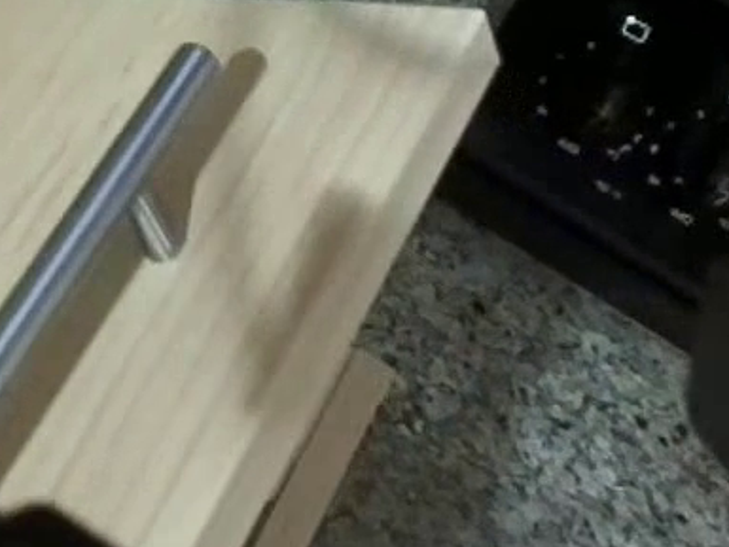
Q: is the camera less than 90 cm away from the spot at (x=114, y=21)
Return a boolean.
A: True
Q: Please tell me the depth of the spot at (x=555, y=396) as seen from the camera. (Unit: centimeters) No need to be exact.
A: 87 cm from the camera.
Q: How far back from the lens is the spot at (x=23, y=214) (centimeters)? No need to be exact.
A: It's roughly 35 cm from the lens.
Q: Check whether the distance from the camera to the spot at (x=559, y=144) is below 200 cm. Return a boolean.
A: True
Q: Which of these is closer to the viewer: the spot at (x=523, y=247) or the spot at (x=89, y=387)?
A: Looks like the spot at (x=89, y=387).
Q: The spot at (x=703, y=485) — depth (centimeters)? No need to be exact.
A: Depth: 89 cm.
